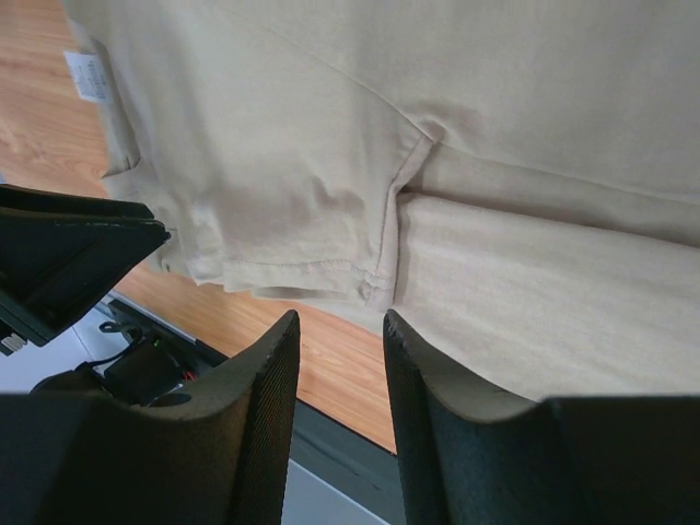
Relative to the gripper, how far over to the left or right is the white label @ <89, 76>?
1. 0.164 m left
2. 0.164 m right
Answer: 1. 0.164 m left
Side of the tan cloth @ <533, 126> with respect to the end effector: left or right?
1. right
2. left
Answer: 1. right
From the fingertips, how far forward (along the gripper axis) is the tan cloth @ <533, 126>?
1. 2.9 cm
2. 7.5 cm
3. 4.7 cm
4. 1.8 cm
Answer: 3. 4.7 cm
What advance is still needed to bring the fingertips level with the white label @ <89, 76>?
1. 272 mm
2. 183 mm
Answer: 2. 183 mm
